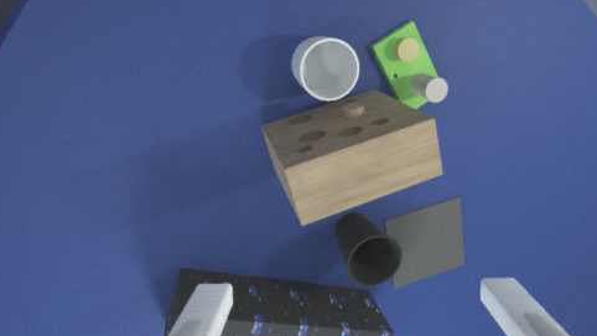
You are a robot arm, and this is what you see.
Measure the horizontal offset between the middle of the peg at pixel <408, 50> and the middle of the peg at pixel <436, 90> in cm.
4.7 cm
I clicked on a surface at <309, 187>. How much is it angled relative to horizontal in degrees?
0°
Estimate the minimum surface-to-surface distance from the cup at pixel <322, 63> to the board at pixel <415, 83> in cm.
3.3 cm
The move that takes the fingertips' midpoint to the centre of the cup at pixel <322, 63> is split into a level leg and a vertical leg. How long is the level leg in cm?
8.6 cm
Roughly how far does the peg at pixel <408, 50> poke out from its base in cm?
1.3 cm
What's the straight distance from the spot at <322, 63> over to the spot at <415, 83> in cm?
10.7 cm
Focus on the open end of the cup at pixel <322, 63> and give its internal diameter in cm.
5.6 cm
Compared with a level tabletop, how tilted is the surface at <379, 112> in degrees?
90°
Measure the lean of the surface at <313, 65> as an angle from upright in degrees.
90°
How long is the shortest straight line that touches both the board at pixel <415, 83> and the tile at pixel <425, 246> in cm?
13.3 cm
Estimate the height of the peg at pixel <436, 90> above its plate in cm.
3.7 cm
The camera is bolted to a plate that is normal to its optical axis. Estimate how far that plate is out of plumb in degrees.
66°
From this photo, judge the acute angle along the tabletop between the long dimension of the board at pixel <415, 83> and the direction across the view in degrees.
59°
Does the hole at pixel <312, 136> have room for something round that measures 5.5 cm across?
No
